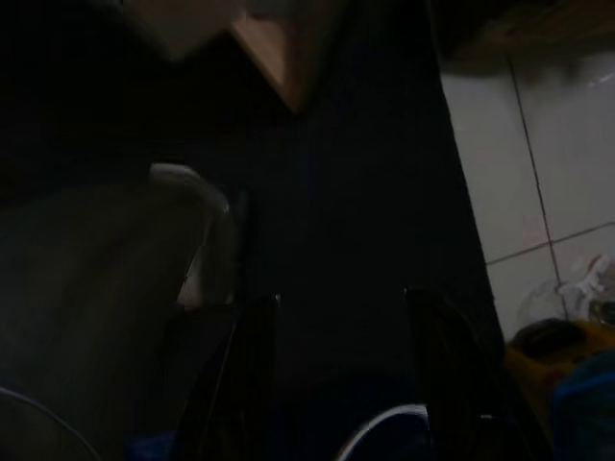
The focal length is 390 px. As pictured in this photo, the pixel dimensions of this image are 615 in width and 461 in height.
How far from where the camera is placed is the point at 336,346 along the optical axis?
59.2cm

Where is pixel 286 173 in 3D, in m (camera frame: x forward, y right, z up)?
(0.554, -0.032, 0.079)

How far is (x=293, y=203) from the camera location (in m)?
0.561

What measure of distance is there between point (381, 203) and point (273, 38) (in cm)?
27.2

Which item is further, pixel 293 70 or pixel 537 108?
pixel 537 108

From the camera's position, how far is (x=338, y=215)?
574 mm

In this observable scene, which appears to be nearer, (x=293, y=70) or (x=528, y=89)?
(x=293, y=70)

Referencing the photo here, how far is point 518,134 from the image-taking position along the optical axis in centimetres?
61.8

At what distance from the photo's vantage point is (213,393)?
0.241 feet

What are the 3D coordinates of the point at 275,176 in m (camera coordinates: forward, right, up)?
(0.553, -0.049, 0.075)

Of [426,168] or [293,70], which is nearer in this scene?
[293,70]

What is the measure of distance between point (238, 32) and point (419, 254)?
401mm

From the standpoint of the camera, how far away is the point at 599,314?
661 mm

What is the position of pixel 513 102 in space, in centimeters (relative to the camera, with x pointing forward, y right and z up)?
(61.1, 32.3, 20.1)

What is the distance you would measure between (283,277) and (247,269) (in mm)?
55

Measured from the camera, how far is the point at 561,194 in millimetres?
639

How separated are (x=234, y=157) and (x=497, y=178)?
41.3 cm

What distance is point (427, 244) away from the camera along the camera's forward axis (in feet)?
1.985

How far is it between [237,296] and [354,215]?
0.684ft

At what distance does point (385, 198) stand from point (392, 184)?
2.3cm

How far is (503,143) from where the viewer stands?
0.615 m
